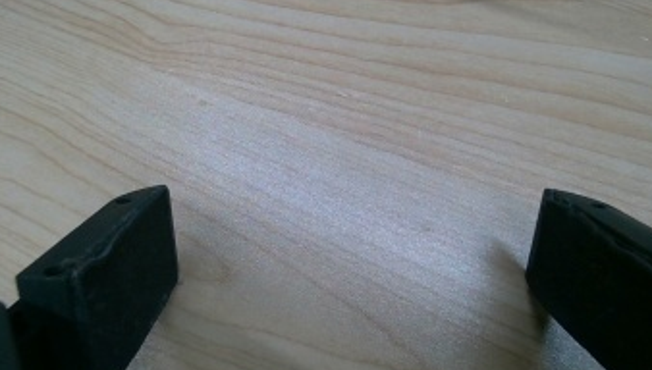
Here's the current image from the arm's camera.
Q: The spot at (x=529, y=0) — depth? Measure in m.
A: 0.146 m
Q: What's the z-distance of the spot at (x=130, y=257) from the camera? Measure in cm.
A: 7.1 cm
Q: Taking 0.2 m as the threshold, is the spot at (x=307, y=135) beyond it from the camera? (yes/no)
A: no
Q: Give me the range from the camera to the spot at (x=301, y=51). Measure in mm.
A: 133 mm
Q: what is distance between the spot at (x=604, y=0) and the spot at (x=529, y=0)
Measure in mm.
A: 26 mm
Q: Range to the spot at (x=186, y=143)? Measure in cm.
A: 11.7 cm
